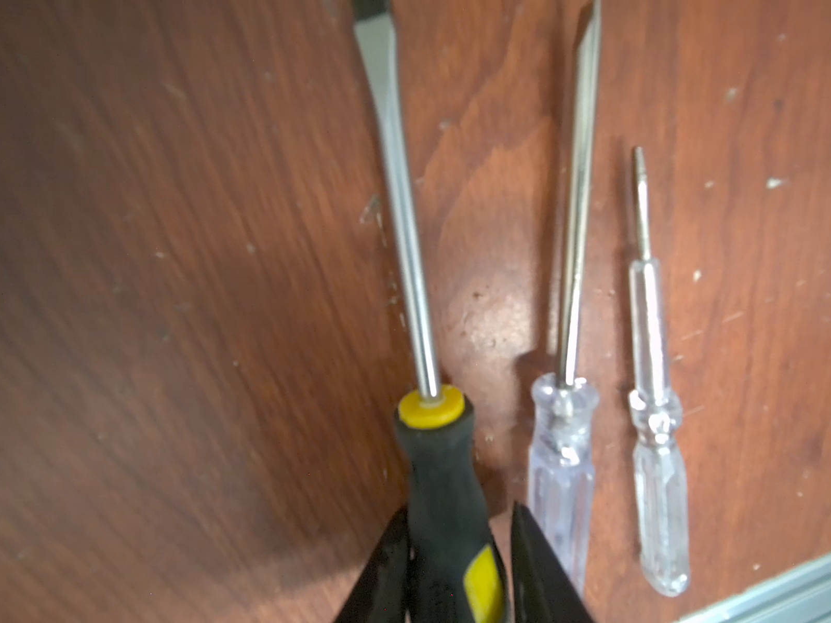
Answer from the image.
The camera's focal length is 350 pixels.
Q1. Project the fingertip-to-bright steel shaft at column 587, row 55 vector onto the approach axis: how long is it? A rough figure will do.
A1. 0.02 meters

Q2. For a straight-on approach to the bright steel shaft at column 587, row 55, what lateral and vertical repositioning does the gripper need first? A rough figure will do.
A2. 0.02 meters right / 0.10 meters up

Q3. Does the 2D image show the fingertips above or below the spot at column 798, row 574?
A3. above

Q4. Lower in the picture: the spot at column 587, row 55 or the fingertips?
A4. the fingertips

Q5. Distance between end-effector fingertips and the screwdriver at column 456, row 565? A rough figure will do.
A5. 0.02 meters

